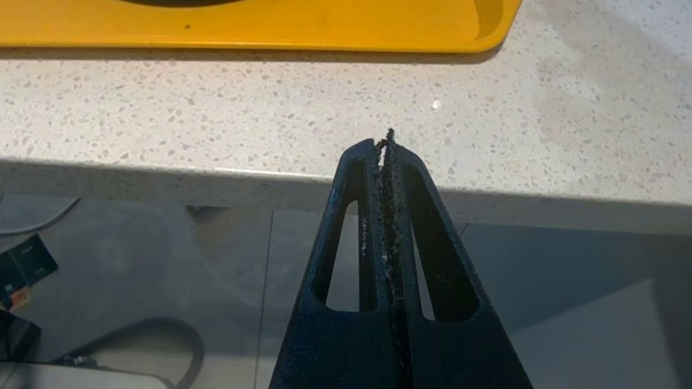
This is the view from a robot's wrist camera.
[INFO] depth reading for the spot at pixel (23, 208): 113.8cm
[INFO] the spot at pixel (635, 164) depth from viewpoint: 29.7cm
[INFO] the spot at pixel (483, 91) / the spot at pixel (269, 204) distance: 14.2cm
[INFO] depth excess of the spot at pixel (148, 366) over the spot at pixel (269, 204): 71.5cm
[INFO] d(the spot at pixel (23, 208), the spot at pixel (629, 139)): 121.9cm
